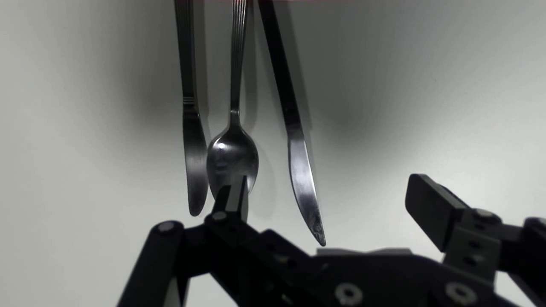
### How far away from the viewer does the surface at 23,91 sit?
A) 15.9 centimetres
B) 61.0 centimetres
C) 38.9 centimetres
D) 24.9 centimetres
D

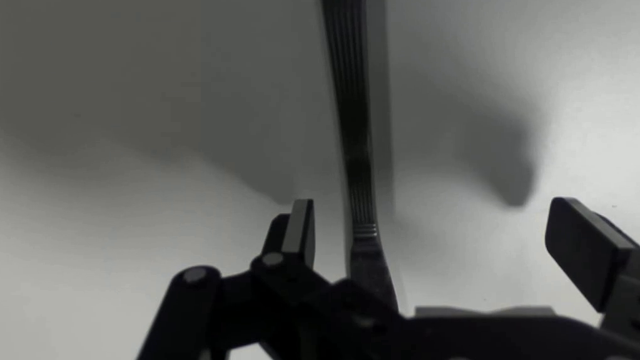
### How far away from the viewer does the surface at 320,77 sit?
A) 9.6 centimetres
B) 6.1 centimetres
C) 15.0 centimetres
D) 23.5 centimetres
C

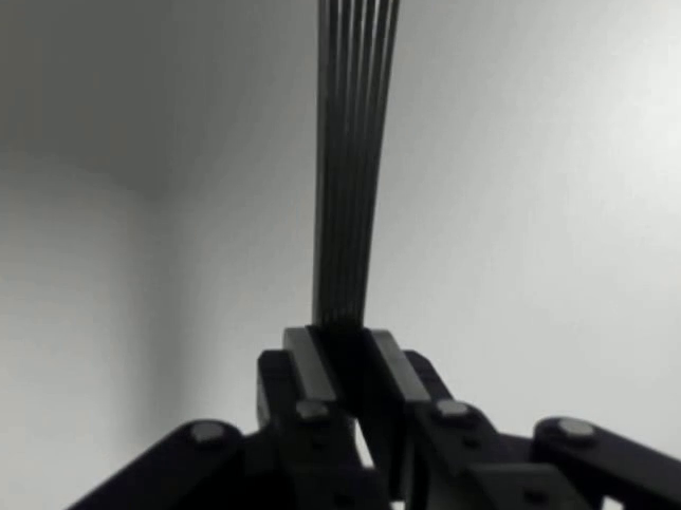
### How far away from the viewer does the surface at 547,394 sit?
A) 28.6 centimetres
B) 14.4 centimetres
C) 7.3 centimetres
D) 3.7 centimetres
A

